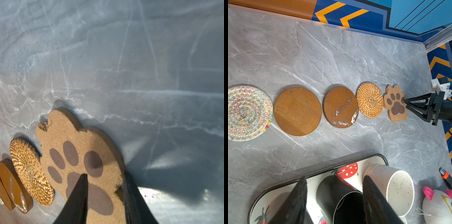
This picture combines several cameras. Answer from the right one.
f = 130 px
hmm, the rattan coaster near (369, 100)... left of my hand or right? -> Right
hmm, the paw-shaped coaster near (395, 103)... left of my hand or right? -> Right
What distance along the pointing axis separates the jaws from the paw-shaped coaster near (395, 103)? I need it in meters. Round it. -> 0.35 m
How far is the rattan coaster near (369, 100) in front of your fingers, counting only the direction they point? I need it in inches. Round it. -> 12 in
